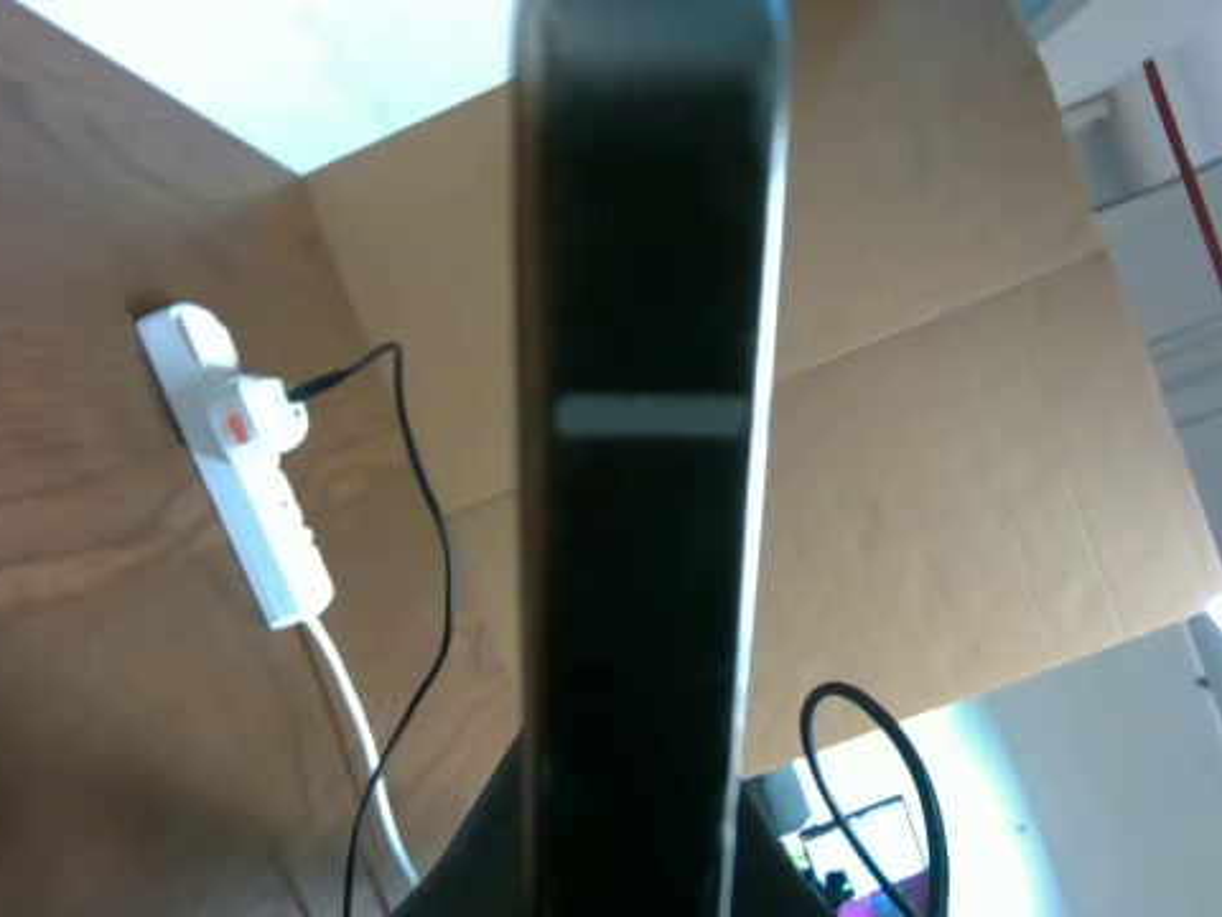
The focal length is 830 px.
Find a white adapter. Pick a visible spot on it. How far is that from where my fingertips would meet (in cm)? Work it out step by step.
Where the fingertips would meet: pixel (612, 751), depth ≈ 9.5 cm
White adapter: pixel (243, 424), depth ≈ 48.1 cm
Ahead = object depth - fingertip depth = 48.1 - 9.5 = 38.6 cm
Right of the fingertips ≈ -21.9 cm
Down from the fingertips ≈ -5.4 cm
Total distance = √(ahead² + right² + down²) = √(38.6² + (-21.9)² + (-5.4)²) = 44.7 cm
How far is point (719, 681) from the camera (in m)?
0.05
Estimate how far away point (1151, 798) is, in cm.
331.8
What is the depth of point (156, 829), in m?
0.36
